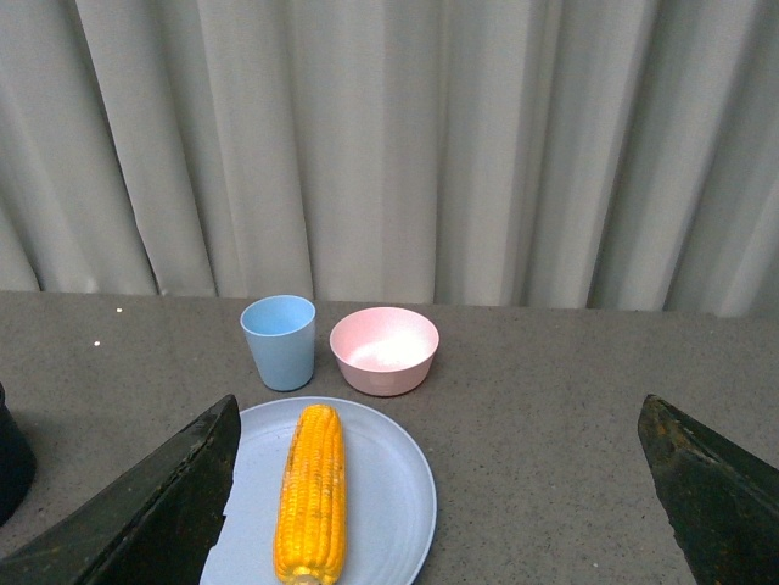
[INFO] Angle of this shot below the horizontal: 30 deg
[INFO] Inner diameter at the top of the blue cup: 0.069 meters
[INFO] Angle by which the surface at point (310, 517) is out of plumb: 81 deg
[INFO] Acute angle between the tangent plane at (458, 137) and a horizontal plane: 90 deg
